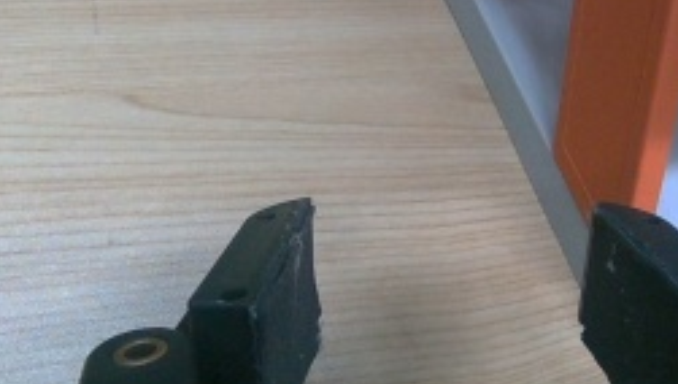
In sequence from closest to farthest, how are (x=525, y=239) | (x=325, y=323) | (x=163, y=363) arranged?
(x=163, y=363) → (x=325, y=323) → (x=525, y=239)

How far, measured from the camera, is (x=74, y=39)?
15.8 cm

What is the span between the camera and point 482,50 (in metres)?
0.176

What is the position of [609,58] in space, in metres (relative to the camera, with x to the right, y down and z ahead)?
(0.059, -0.029, 0.124)

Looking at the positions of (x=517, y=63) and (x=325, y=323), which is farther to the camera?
(x=517, y=63)

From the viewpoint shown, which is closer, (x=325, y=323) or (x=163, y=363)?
(x=163, y=363)

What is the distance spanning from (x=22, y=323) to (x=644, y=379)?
0.110 meters

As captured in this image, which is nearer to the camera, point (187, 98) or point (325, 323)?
point (325, 323)

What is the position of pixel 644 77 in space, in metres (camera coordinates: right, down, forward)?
(0.062, -0.023, 0.115)

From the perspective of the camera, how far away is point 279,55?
0.167m

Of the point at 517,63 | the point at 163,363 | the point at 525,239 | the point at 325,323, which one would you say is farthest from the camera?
the point at 517,63

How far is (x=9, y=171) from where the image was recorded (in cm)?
13.3

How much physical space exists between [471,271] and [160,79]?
9.2cm

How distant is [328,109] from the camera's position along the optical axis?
158 mm

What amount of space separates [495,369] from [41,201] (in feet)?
0.341

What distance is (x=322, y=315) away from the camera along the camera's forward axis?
4.91 inches

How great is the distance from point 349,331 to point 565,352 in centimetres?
5.0

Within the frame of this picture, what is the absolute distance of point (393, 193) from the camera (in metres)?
0.146

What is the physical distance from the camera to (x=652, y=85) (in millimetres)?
113

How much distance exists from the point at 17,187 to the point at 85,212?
1.5 cm

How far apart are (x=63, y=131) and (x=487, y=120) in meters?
0.109

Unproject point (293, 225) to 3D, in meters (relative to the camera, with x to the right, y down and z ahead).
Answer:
(-0.007, 0.005, 0.091)

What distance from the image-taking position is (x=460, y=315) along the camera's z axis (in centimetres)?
13.0
